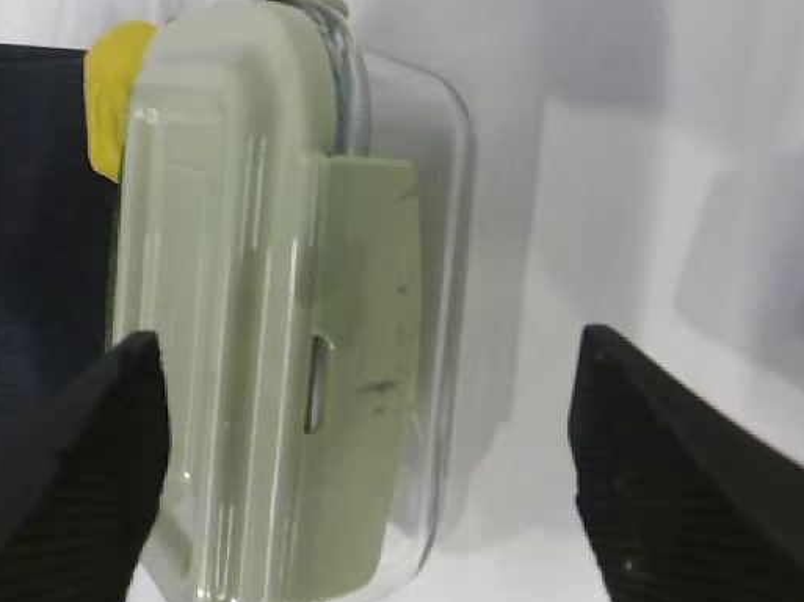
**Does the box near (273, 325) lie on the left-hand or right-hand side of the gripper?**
left

